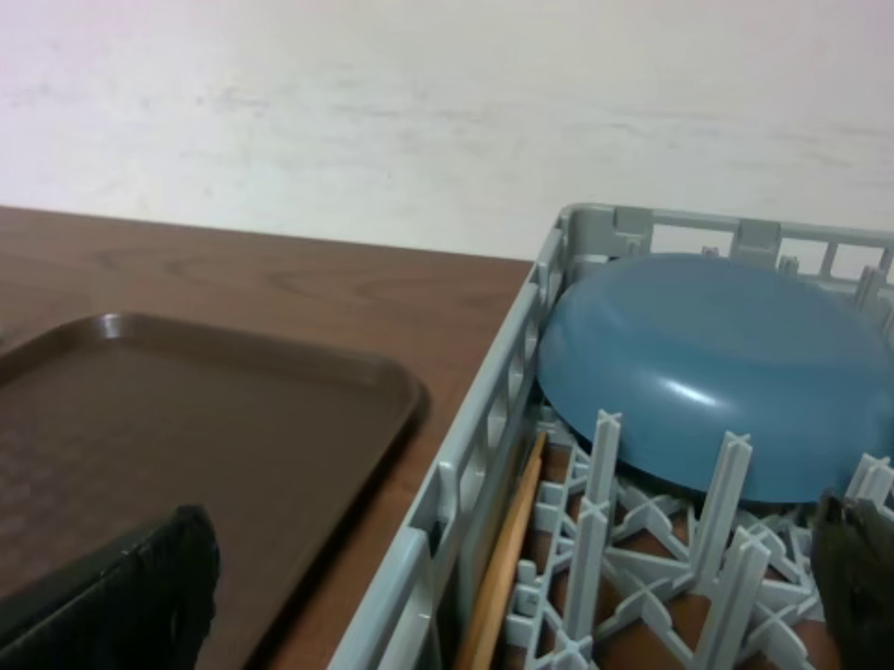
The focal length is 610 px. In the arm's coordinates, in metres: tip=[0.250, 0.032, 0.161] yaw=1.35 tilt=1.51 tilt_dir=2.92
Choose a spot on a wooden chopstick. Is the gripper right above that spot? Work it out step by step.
Wooden chopstick: pixel (516, 522)
Where the gripper would land: below the image
Gap right in the image ≈ 0.006 m
Gap up in the image ≈ 0.150 m
Image right, in the arm's axes = (cos(yaw), sin(yaw)) = (cos(1.35), sin(1.35)) = (0.219, 0.976)
Image up, in the arm's axes = (-sin(yaw), cos(yaw)) = (-0.976, 0.219)
Move = gap right · image right + gap up · image up = 0.006 · (0.219, 0.976) + 0.150 · (-0.976, 0.219) = (-0.145, 0.039) m
Goal = tip + move = (0.250, 0.032) + (-0.145, 0.039) = (0.105, 0.071) m
Distance to move = √((-0.145)² + 0.039²) = 0.150 m
Lined up (within 0.02 m)? 0.150 ≥ 0.02, so no
